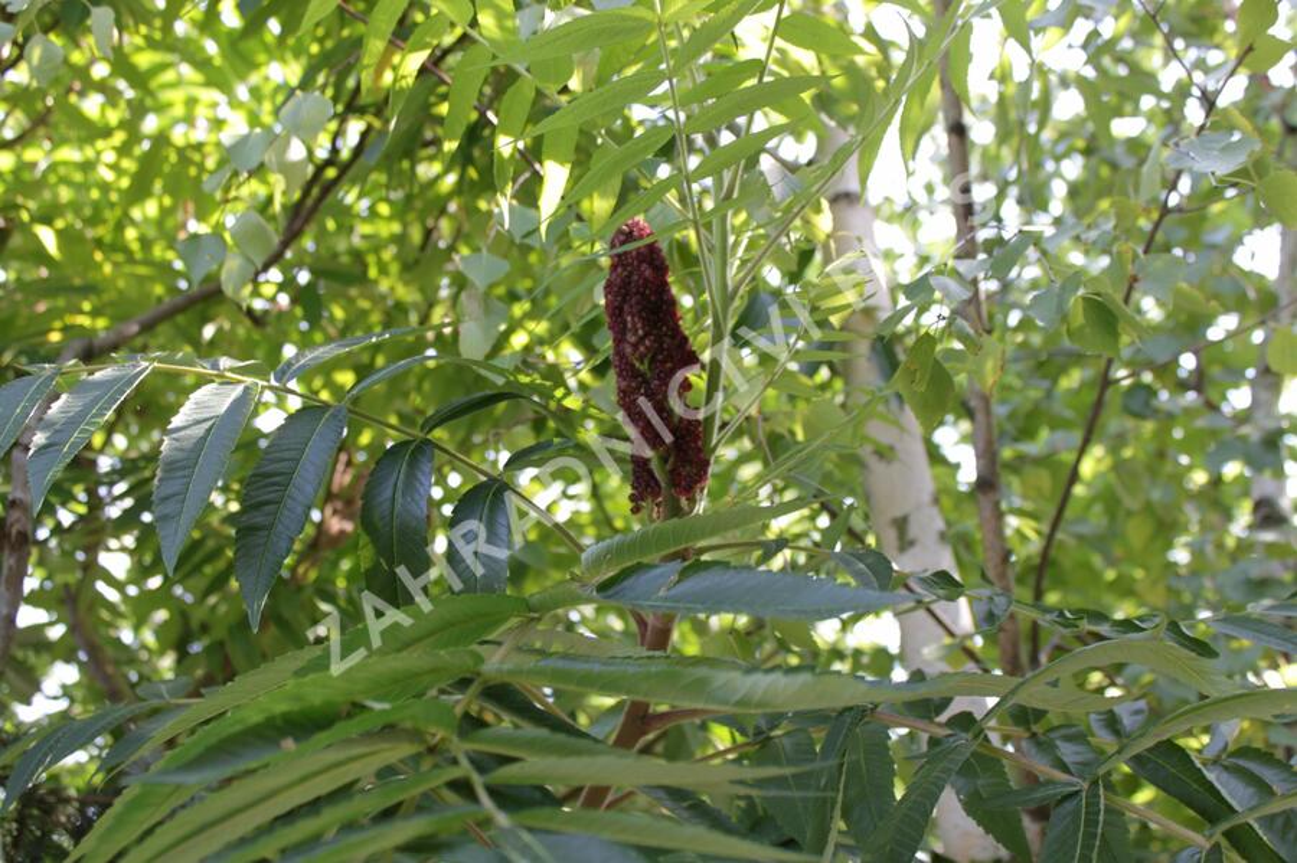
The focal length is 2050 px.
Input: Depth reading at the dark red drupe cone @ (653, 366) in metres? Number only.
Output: 1.182
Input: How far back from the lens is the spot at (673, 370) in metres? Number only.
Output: 1.178
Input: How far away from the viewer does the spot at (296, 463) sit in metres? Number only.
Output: 1.073
